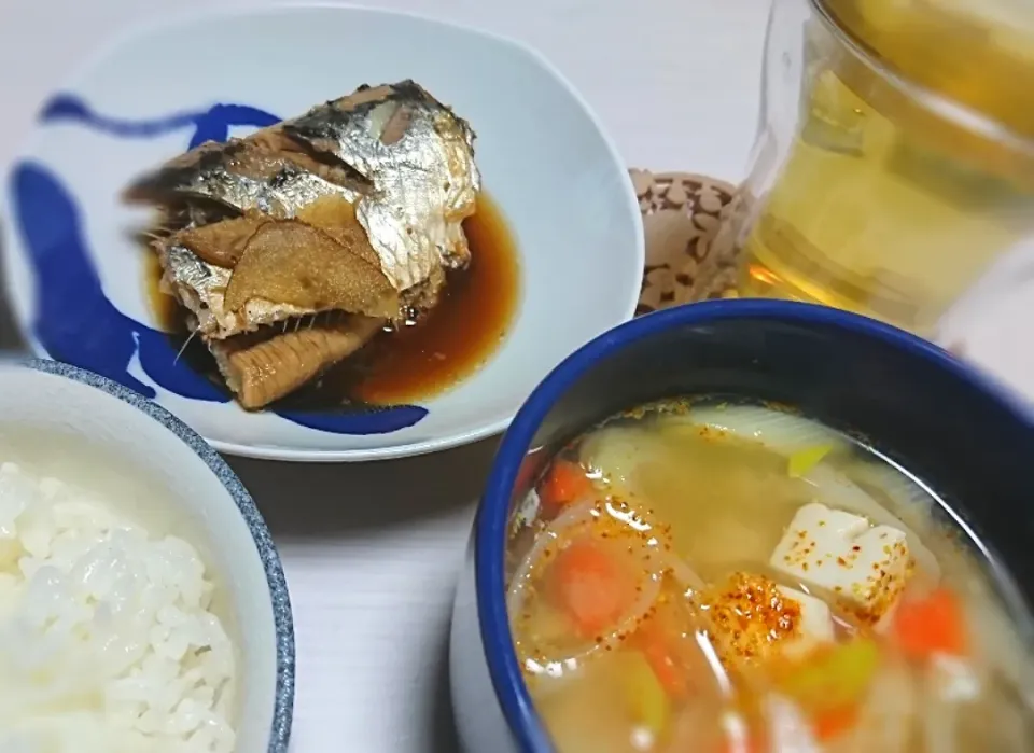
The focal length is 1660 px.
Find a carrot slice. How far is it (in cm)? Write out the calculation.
Location: (590, 586)
Edges: (564, 548), (615, 623)
Apparent size = √((615 - 564)² + (623 - 548)²) = 91 px
Actual size ≈ 1.6 cm
Distance from the camera = focal length × actual size / apparent size = 1660 × 1.6 / 91 = 29.2 cm
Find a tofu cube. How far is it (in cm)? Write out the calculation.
Location: (846, 561)
Edges: (786, 529), (903, 590)
Apparent size = √((903 - 786)² + (590 - 529)²) = 132 px
Actual size ≈ 2.5 cm
Distance from the camera = focal length × actual size / apparent size = 1660 × 2.5 / 132 = 31.4 cm
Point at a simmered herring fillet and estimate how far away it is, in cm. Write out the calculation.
Location: (313, 229)
Edges: (181, 301), (472, 139)
Apparent size = √((472 - 181)² + (301 - 139)²) = 333 px
Actual size ≈ 7.9 cm
Distance from the camera = focal length × actual size / apparent size = 1660 × 7.9 / 333 = 39.4 cm
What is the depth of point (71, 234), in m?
0.372
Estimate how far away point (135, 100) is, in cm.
40.1
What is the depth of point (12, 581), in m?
0.308
